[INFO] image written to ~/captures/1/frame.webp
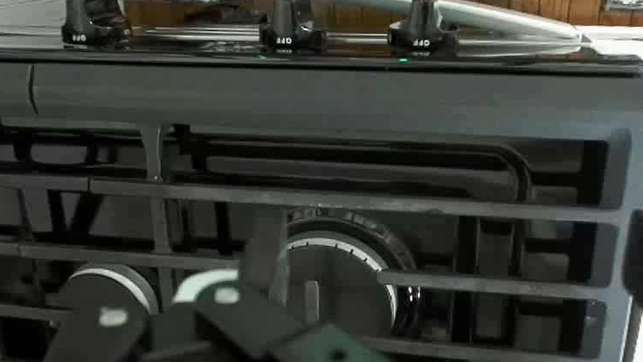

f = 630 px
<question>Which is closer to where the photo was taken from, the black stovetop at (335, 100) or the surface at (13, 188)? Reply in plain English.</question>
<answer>The black stovetop at (335, 100), it seems.</answer>
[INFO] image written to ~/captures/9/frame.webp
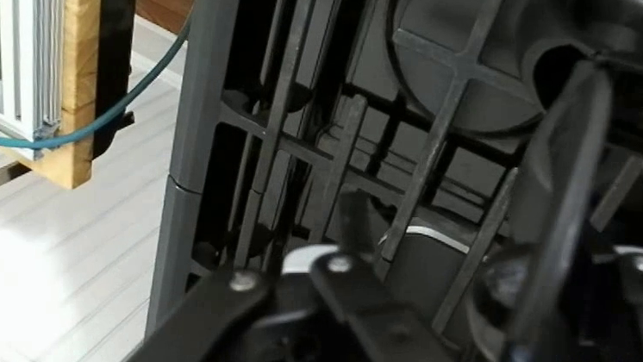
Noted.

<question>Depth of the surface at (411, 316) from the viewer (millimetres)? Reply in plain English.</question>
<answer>Approximately 101 millimeters.</answer>
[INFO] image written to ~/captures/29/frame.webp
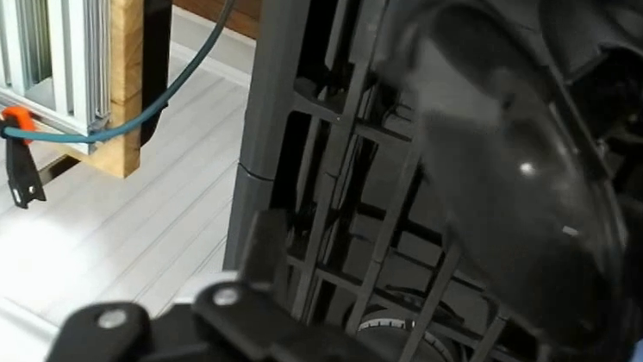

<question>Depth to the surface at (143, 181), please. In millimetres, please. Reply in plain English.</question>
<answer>Approximately 1099 millimeters.</answer>
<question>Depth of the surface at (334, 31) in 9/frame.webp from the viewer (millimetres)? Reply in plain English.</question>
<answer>It's roughly 408 millimeters from the lens.</answer>
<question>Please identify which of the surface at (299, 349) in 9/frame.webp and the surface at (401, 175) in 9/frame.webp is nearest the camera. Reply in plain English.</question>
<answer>That would be the surface at (299, 349) in 9/frame.webp.</answer>
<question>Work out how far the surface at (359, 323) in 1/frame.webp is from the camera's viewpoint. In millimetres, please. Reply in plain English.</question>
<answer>The camera is 456 millimeters from the surface at (359, 323) in 1/frame.webp.</answer>
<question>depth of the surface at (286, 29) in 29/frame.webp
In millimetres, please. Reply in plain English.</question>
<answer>Somewhere near 413 millimeters.</answer>
